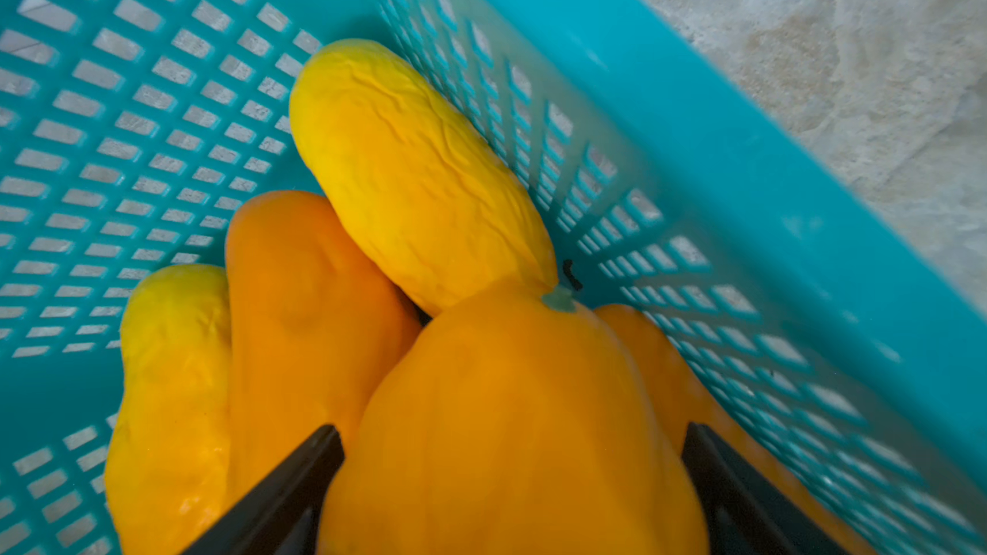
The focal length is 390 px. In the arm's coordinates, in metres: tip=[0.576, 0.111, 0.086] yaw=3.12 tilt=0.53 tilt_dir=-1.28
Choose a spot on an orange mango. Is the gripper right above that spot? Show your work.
Orange mango: at (506, 386)
Going straight down, the gripper lands at: (521, 444)
Error right in the image ≈ 0.002 m
Error up in the image ≈ 0.022 m
Image right, in the arm's axes = (cos(yaw), sin(yaw)) = (cos(3.12), sin(3.12)) = (-1.000, 0.022)
Image up, in the arm's axes = (-sin(yaw), cos(yaw)) = (-0.022, -1.000)
Move = error right · image right + error up · image up = 0.002 · (-1.000, 0.022) + 0.022 · (-0.022, -1.000) = (-0.002, -0.022) m
New position = tip + move = (0.576, 0.111) + (-0.002, -0.022) = (0.574, 0.089) m
Length of the move = √((-0.002)² + (-0.022)²) = 0.022 m
Lined up (within 0.02 m)? 0.022 ≥ 0.02, so no
